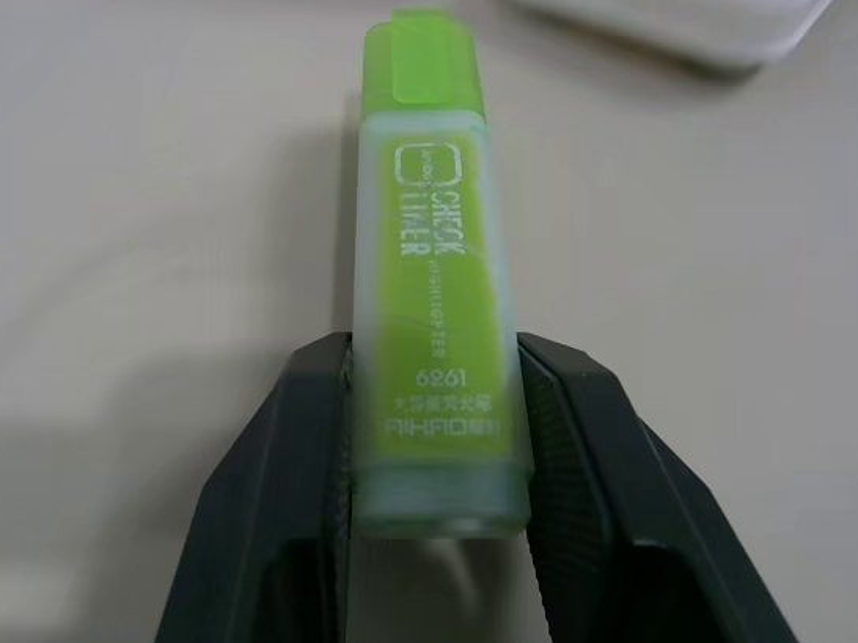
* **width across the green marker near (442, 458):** 2.3 cm
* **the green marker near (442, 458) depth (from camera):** 7.9 cm
